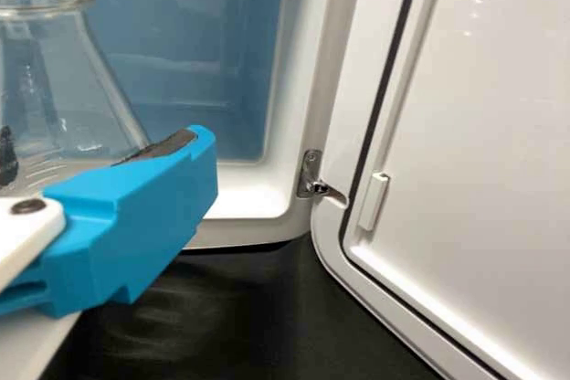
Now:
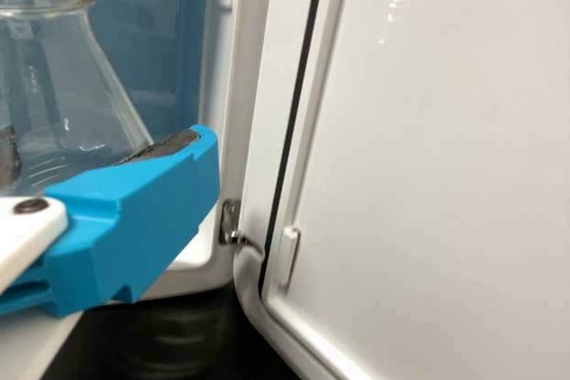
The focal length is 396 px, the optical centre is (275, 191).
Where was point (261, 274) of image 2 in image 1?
[343, 222]
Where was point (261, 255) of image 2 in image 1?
[344, 203]
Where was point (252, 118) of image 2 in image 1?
[341, 63]
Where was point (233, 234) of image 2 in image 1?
[315, 183]
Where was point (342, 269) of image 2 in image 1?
[438, 211]
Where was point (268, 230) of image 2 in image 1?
[354, 177]
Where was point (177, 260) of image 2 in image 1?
[255, 211]
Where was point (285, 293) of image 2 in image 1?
[370, 240]
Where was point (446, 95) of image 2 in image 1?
out of view
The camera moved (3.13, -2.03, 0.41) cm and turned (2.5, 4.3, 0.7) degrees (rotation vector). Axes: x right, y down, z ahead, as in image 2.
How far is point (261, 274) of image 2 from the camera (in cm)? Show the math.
Match in image 1: (343, 222)
Lens distortion: small
With the camera's turn undone = (343, 222) rotated by (-2.5, -4.3, -0.7) degrees = (313, 238)
Shift in x = 313 - 261 = 52 px
Pixels from centre = 313 - 275 = 38 px
Depth = (focal length * move right - pixels from centre * move ahead) / shift = (396 * 3.13 - 38 * 0.41) / 52 = (1239.48 - 15.58) / 52 = 1223.9 / 52 = 23.5 cm
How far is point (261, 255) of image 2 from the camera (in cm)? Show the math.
Match in image 1: (344, 203)
Lens distortion: small
With the camera's turn undone = (344, 203) rotated by (-2.5, -4.3, -0.7) degrees = (314, 219)
Shift in x = 314 - 261 = 53 px
Pixels from centre = 314 - 275 = 39 px
Depth = (focal length * move right - pixels from centre * move ahead) / shift = (396 * 3.13 - 39 * 0.41) / 53 = (1239.48 - 15.99) / 53 = 1223.49 / 53 = 23.1 cm
